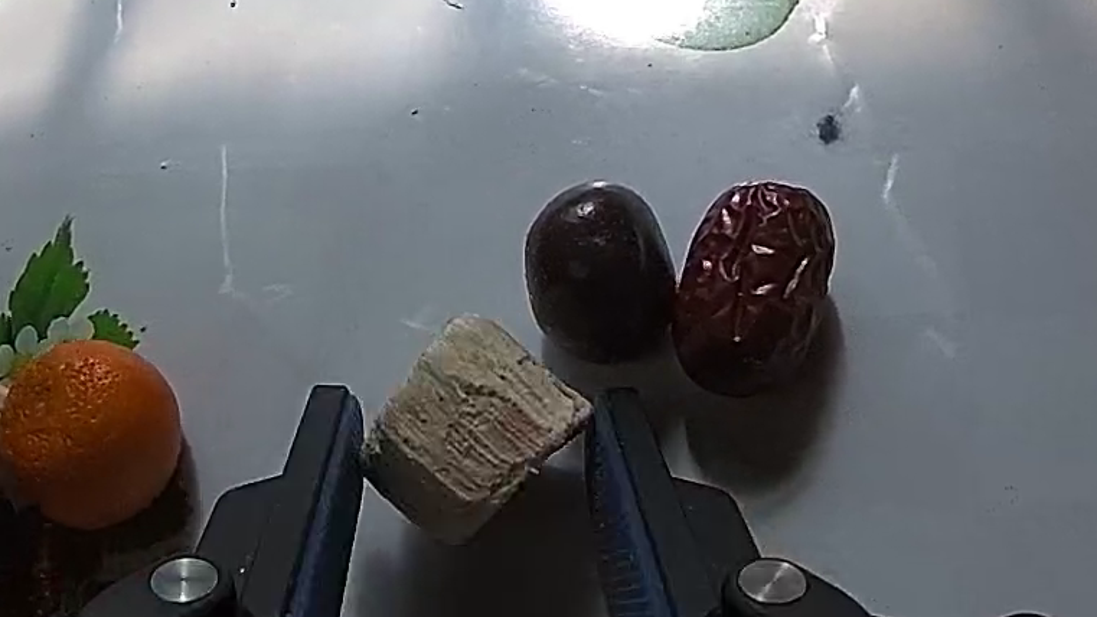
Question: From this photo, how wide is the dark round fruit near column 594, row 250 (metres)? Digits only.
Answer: 0.021

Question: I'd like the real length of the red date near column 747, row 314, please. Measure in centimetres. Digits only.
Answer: 3.1

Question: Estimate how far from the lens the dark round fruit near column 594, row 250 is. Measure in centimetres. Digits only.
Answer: 12.2

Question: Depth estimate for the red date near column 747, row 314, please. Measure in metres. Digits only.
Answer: 0.113

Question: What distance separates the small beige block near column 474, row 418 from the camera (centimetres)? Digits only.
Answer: 10.5

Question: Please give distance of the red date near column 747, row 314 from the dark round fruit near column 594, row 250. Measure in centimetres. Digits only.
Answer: 2.3

